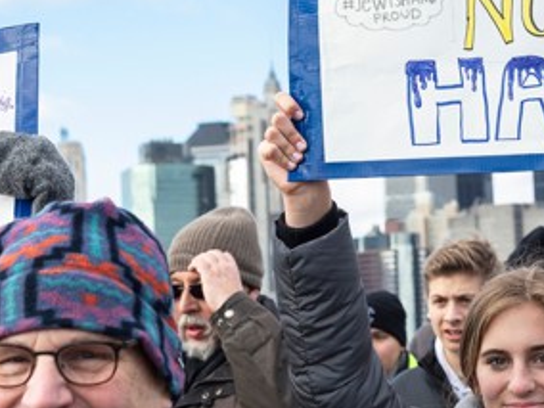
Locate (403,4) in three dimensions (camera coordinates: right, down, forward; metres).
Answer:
(0.34, -0.51, 3.77)

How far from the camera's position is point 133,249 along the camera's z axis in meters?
2.40

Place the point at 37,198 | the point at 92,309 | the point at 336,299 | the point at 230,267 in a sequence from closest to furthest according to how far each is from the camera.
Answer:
the point at 92,309, the point at 336,299, the point at 37,198, the point at 230,267

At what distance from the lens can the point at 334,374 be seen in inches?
129

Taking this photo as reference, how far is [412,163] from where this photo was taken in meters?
3.68

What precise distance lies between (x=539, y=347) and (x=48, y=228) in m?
1.33

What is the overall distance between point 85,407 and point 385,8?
175 cm

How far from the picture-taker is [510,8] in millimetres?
3742

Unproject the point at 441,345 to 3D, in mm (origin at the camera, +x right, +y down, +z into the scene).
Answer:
(636, 534, 5538)

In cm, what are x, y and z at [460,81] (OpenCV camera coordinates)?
(48, -31, 371)

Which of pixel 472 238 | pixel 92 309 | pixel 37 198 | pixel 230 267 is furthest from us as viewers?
pixel 472 238

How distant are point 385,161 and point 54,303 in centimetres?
151

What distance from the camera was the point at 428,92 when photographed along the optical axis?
372 centimetres

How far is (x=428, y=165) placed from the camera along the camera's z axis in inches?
144

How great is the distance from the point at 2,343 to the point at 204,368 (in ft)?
8.46

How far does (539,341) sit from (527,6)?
94 cm

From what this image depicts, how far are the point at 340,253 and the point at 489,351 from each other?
412 millimetres

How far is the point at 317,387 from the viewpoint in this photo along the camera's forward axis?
329 cm

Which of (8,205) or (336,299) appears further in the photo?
(8,205)

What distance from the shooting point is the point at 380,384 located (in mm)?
3320

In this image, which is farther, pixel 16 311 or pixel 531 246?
pixel 531 246

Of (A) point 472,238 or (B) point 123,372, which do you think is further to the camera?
(A) point 472,238

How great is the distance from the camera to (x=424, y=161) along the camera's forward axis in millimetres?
3695
